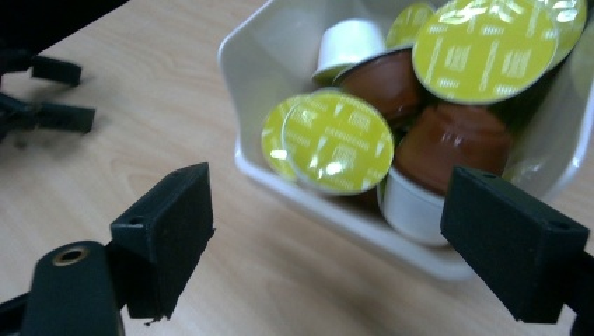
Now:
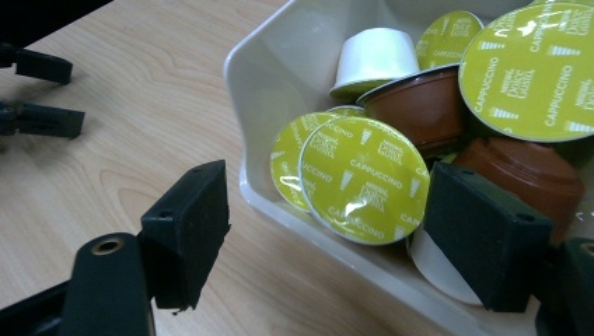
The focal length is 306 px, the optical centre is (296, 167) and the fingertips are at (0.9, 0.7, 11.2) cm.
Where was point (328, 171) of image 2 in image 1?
[306, 137]
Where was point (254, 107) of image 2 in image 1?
[246, 92]
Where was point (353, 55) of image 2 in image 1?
[330, 43]
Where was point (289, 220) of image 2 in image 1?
[279, 186]
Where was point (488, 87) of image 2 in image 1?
[434, 63]
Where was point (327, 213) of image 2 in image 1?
[305, 171]
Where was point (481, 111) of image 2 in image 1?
[429, 83]
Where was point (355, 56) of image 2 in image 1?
[331, 45]
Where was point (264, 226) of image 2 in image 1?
[258, 196]
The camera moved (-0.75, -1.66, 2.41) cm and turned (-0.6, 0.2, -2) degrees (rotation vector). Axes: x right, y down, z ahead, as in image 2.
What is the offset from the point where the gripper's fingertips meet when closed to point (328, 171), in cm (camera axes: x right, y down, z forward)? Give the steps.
Match in image 1: (306, 137)
Lens distortion: small
Corrected for the turn = (306, 137) rotated by (0.6, -0.2, 2) degrees = (306, 134)
Shift in y = 134 − 171 = -37 px
Pixels from centre = 134 − 167 = -33 px
Depth = (focal length × move down − pixels from centre × move ahead) ÷ shift = (306 × (-1.66) − (-33) × 2.41) ÷ (-37) = (-507.96 − (-79.53)) ÷ (-37) = -428.43 ÷ (-37) = 11.6 cm
Right of the camera = (x − centre x) × depth ÷ focal length = (328 − 296) × 11.6 ÷ 306 = 1.2 cm
Down from the camera = (y − centre y) × depth ÷ focal length = (171 − 167) × 11.6 ÷ 306 = 0.2 cm
Offset = (right, down, depth) − fingertips = (1.2, 0.2, 11.6) − (0.9, 0.7, 11.2) = (0.3, -0.5, 0.4) cm
If I closed now, would that point be between the fingertips? yes
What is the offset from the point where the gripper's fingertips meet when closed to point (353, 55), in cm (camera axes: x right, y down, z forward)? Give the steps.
Match in image 1: (330, 43)
Lens distortion: small
Corrected for the turn = (330, 43) rotated by (0.6, -0.2, 2) degrees = (333, 41)
Shift in x = 333 − 353 = -20 px
Pixels from centre = 333 − 296 = 37 px
Depth = (focal length × move right − pixels from centre × move ahead) ÷ shift = (306 × (-0.75) − 37 × 2.41) ÷ (-20) = (-229.5 − 89.17) ÷ (-20) = -318.67 ÷ (-20) = 15.9 cm
Right of the camera = (x − centre x) × depth ÷ focal length = (353 − 296) × 15.9 ÷ 306 = 3.0 cm
Down from the camera = (y − centre y) × depth ÷ focal length = (55 − 167) × 15.9 ÷ 306 = -5.8 cm
Offset = (right, down, depth) − fingertips = (3.0, -5.8, 15.9) − (0.9, 0.7, 11.2) = (2.1, -6.5, 4.7) cm
If I closed now, would that point be between the fingertips? no
